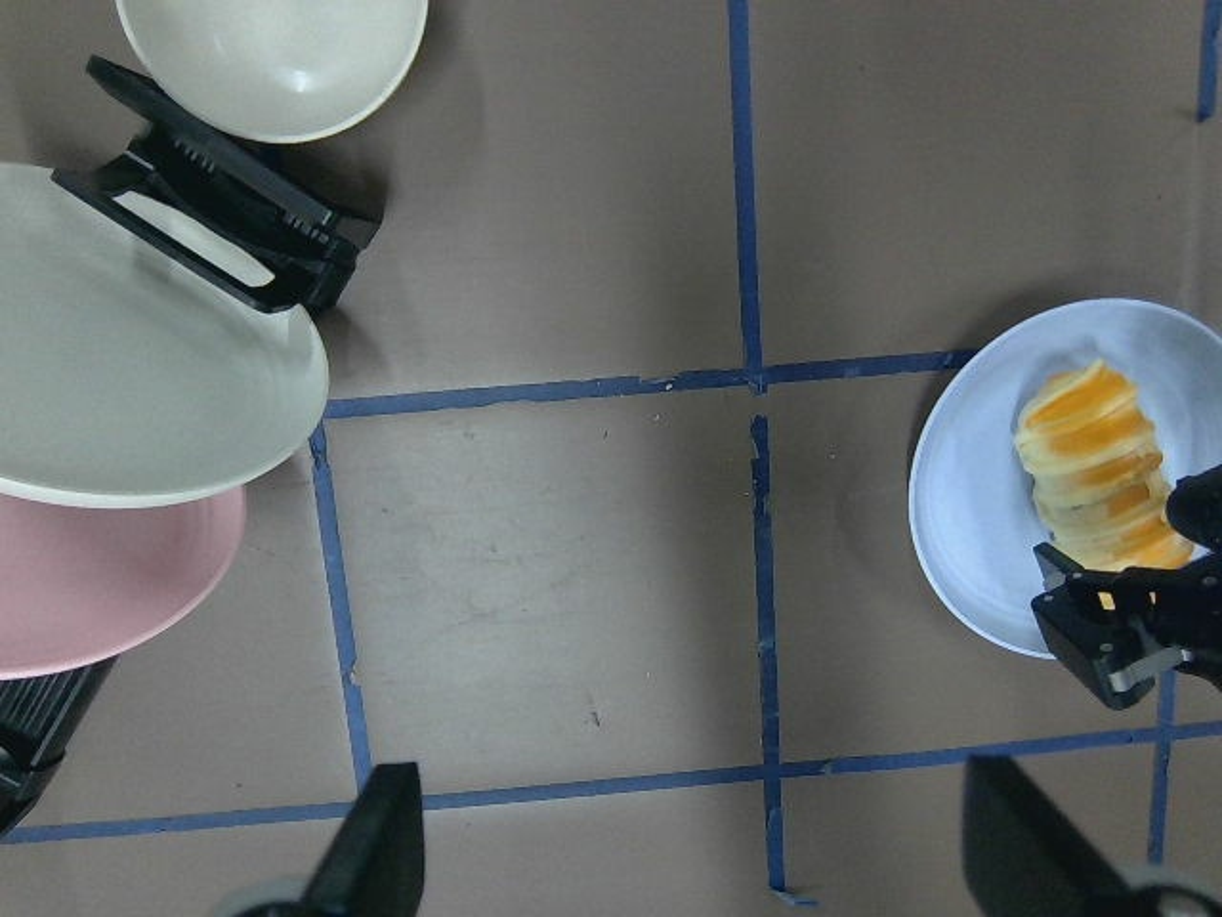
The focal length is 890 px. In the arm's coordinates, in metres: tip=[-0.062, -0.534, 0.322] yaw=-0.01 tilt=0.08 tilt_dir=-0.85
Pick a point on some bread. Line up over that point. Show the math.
Bread: at (1083, 438)
Where the gripper would land: (611, 463)
Offset right in the image ≈ 0.240 m
Offset up in the image ≈ 0.015 m
Image right, in the arm's axes = (cos(yaw), sin(yaw)) = (cos(-0.01), sin(-0.01)) = (1.000, -0.010)
Image up, in the arm's axes = (-sin(yaw), cos(yaw)) = (0.010, 1.000)
Move = offset right · image right + offset up · image up = 0.240 · (1.000, -0.010) + 0.015 · (0.010, 1.000) = (0.240, 0.013) m
Target = tip + move = (-0.062, -0.534) + (0.240, 0.013) = (0.178, -0.521) m
Length of the move = √(0.240² + 0.013²) = 0.240 m
Already lined up (within 0.02 m)? 0.240 ≥ 0.02, so no
